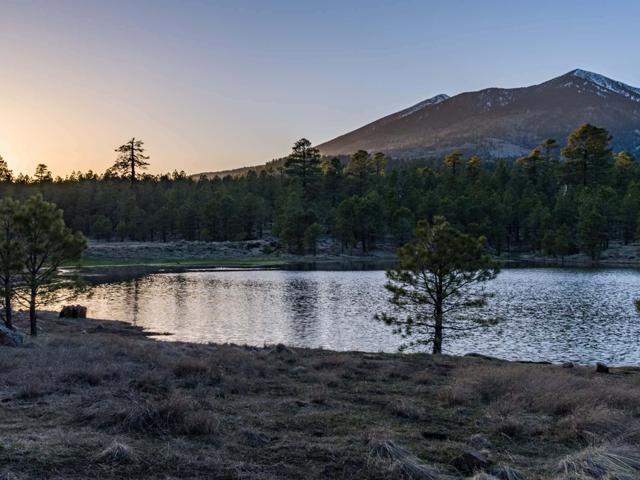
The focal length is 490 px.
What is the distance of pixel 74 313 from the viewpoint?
1323 inches

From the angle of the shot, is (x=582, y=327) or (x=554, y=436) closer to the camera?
(x=554, y=436)

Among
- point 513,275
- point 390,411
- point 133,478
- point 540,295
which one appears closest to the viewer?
point 133,478

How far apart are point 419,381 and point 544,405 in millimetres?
4136

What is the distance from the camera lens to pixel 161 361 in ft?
45.7

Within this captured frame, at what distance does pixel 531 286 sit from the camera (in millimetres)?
52335

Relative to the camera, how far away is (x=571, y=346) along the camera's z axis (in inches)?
1026

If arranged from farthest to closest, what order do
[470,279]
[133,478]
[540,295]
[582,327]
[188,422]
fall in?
[540,295], [582,327], [470,279], [188,422], [133,478]

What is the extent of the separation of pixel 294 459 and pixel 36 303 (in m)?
19.3

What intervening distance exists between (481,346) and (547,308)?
14.8 m

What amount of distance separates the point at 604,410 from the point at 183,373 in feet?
31.1

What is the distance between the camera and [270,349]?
65.3 feet

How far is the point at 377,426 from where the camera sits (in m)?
8.78

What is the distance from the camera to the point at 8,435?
7293mm

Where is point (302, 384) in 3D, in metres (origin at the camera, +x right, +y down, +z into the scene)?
(-0.46, 3.79, 12.69)

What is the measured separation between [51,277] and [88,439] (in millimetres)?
17237

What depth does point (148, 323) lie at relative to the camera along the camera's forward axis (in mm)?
32094

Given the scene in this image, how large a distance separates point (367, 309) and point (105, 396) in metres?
28.9

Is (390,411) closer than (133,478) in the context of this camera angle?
No

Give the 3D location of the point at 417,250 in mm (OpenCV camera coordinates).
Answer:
(4466, 504, 22548)

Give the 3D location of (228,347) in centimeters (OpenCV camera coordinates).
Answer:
(-380, 445, 2019)

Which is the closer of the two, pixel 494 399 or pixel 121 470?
pixel 121 470

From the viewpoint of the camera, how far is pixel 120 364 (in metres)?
13.1
